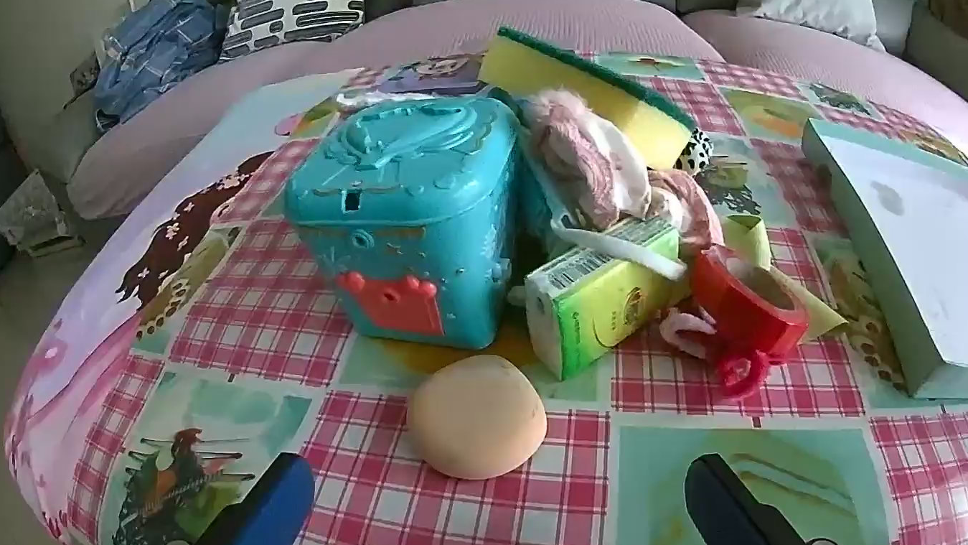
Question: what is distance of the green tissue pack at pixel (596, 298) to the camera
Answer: 150 millimetres

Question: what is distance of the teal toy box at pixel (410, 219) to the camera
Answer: 128 millimetres

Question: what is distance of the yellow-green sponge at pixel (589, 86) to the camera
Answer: 157 millimetres

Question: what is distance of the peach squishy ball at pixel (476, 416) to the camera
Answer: 152 millimetres

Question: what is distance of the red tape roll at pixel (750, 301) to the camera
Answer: 140 millimetres

